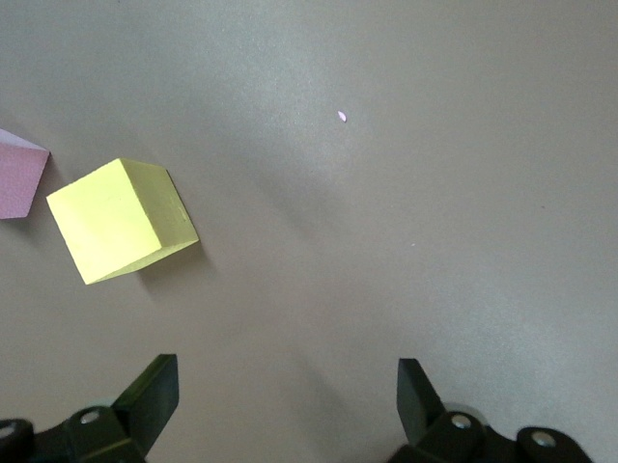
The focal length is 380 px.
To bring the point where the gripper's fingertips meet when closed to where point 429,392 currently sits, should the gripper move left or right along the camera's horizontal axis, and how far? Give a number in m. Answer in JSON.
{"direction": "right", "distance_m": 0.049}

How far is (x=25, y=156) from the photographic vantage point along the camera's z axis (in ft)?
0.922

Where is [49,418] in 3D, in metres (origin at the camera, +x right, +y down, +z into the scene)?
(-0.226, 0.158, 0.320)

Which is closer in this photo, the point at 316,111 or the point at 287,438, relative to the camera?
the point at 316,111

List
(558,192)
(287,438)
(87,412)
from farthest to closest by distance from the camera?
1. (287,438)
2. (558,192)
3. (87,412)

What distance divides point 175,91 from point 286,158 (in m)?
0.101

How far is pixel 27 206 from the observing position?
30.4 centimetres

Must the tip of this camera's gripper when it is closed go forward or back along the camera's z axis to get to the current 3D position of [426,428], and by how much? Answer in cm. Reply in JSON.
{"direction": "back", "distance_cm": 5.1}

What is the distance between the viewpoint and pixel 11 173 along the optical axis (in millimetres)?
275

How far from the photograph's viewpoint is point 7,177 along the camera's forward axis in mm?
274

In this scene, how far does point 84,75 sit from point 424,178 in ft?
0.898

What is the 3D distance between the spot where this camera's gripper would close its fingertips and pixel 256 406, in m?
0.158

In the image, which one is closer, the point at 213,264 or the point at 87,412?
the point at 87,412

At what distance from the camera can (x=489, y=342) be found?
275 millimetres

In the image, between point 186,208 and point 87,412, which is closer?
point 87,412

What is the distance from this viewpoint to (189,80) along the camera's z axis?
0.282 m

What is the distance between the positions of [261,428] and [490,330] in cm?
19.4

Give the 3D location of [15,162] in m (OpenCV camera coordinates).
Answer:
(-0.220, -0.054, 0.275)

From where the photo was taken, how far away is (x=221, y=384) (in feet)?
0.986

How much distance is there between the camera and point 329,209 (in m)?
0.279

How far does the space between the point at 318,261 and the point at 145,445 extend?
0.179m

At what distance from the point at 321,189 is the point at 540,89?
0.167 meters

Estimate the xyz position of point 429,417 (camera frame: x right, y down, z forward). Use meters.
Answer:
(0.036, 0.056, 0.114)

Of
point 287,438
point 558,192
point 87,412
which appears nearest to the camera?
point 87,412

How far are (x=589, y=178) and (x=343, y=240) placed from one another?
0.579ft

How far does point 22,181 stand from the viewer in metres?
0.287

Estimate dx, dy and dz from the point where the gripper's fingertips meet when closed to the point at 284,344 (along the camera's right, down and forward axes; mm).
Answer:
(-11, 23, 128)
